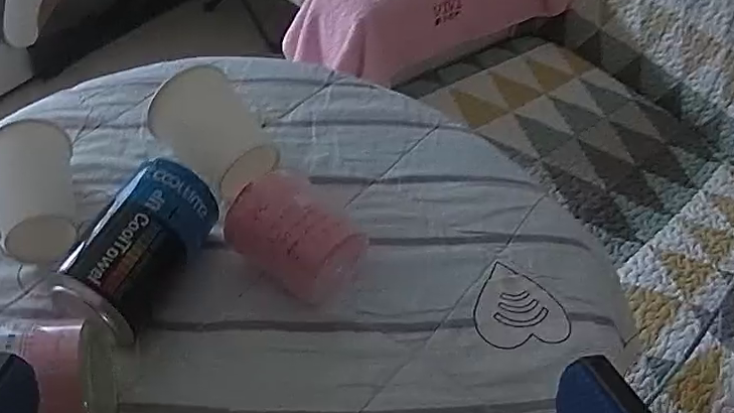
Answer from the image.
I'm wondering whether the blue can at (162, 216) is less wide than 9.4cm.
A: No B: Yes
B
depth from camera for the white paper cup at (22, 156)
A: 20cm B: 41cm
B
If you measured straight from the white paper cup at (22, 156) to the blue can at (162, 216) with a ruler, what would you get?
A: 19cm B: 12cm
B
